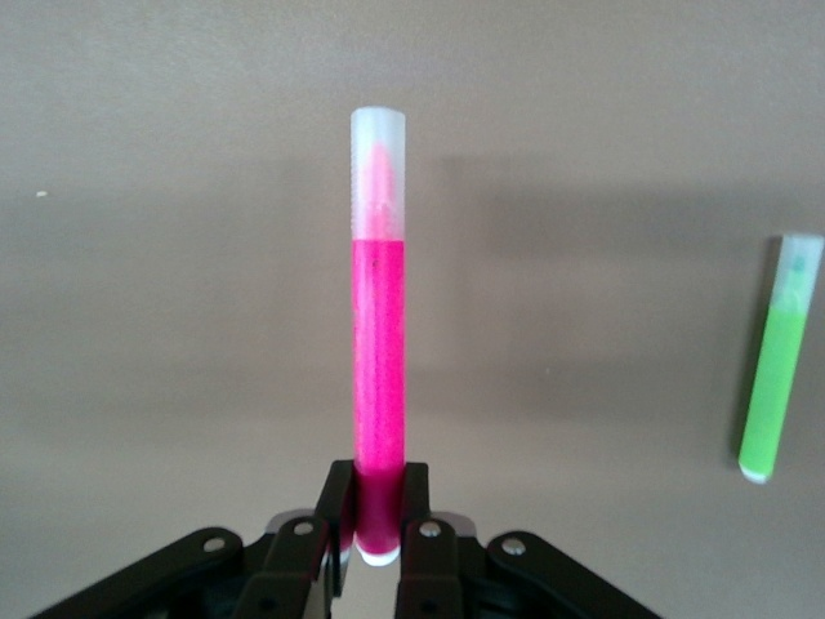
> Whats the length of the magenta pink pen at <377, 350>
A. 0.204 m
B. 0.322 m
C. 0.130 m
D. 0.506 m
C
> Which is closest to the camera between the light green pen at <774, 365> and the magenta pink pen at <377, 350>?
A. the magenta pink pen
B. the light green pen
A
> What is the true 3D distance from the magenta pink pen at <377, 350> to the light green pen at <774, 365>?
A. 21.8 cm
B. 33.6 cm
A
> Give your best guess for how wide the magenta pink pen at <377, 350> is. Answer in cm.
1.5 cm
